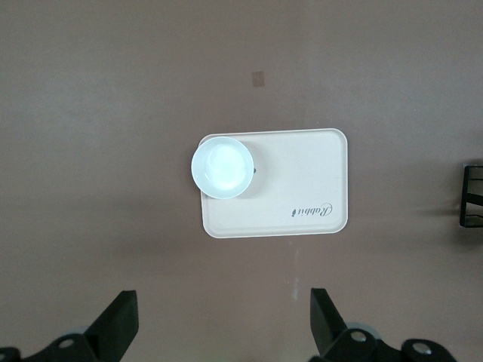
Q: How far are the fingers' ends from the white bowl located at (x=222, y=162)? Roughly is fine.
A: It measures 44cm.
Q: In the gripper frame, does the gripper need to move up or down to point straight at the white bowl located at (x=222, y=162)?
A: Move the gripper up.
